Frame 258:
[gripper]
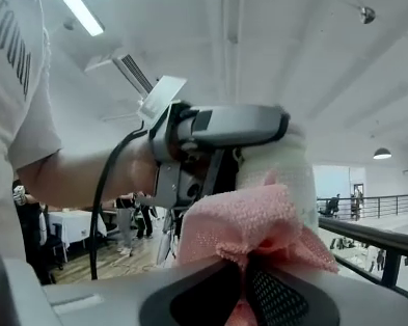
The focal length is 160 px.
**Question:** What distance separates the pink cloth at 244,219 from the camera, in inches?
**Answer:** 3.6 inches from the camera.

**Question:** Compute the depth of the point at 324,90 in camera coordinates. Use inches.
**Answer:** About 112.1 inches.

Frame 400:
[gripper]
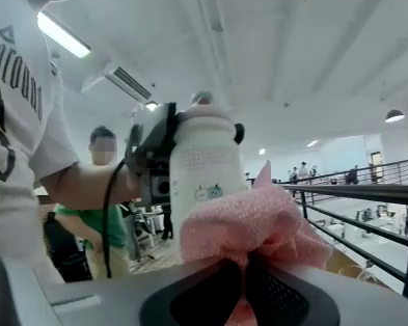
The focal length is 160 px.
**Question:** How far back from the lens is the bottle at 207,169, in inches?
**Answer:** I'd say 5.2 inches.

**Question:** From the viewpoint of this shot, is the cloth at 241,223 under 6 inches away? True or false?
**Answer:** True

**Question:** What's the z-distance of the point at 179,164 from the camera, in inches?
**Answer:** 5.7 inches, roughly.

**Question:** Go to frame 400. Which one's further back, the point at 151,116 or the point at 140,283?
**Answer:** The point at 151,116 is further away.

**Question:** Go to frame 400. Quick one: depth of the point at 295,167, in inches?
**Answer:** About 177.6 inches.

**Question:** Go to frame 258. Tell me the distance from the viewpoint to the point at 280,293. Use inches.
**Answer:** 2.3 inches or so.

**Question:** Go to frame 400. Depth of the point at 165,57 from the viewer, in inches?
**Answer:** Around 103.7 inches.

